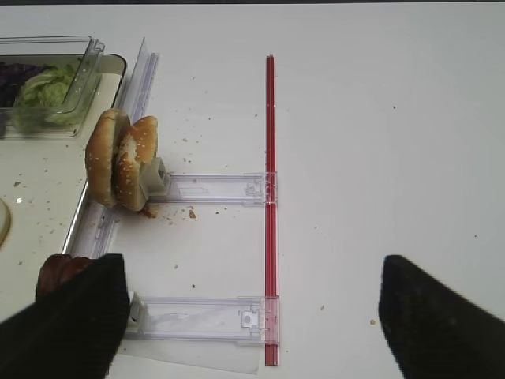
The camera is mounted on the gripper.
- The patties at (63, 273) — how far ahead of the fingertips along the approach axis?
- 139mm forward.
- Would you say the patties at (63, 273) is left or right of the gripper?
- Left.
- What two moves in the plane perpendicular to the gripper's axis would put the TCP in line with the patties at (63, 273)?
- 138mm left and 94mm down.
